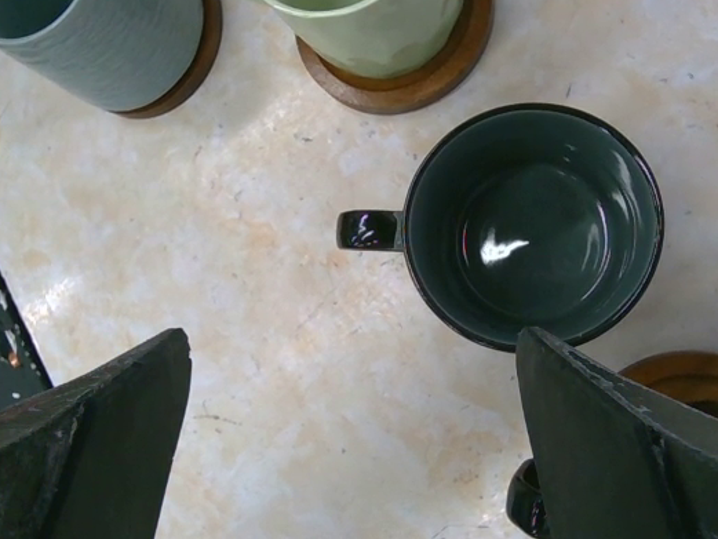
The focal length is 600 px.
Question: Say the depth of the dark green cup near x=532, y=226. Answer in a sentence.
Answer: Along the camera's viewing axis, the dark green cup near x=532, y=226 is 28.9 cm out.

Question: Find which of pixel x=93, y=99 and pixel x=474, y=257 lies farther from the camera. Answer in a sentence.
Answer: Of pixel x=93, y=99 and pixel x=474, y=257, the more distant from the viewpoint is pixel x=93, y=99.

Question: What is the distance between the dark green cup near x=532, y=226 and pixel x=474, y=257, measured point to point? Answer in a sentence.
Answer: A straight line from the dark green cup near x=532, y=226 to pixel x=474, y=257 would be 3.2 cm long.

